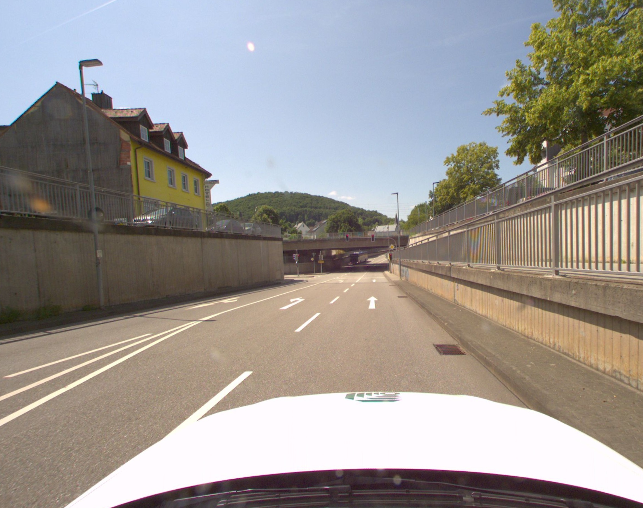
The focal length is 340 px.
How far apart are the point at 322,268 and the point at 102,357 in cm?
6969

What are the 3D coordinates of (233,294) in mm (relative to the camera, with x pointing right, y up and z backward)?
(-4701, -2278, -19523)

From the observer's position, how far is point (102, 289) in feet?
42.6

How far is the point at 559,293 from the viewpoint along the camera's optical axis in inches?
169

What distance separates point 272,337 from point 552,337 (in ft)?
17.4

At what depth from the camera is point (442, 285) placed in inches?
505

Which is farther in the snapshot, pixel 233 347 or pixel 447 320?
pixel 447 320

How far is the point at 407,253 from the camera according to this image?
1074 inches

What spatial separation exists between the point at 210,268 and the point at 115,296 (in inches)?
295

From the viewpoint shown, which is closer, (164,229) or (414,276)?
(164,229)

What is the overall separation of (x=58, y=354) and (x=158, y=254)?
1038 centimetres

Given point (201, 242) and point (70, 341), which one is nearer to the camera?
point (70, 341)

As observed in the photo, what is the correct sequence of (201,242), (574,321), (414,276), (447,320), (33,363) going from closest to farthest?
(574,321) < (33,363) < (447,320) < (201,242) < (414,276)

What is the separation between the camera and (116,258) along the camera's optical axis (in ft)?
46.2

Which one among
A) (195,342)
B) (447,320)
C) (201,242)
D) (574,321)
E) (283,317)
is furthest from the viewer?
(201,242)

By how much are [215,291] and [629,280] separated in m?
20.0

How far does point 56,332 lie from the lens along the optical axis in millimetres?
9121

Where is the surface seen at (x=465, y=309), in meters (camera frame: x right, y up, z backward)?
(4.20, -1.59, -9.21)

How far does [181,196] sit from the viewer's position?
34.6m

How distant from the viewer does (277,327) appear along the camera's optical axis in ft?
28.4

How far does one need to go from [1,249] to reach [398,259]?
1284 inches

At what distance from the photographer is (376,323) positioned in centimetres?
853

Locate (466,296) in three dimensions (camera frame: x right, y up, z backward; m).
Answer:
(4.36, -1.26, -9.45)
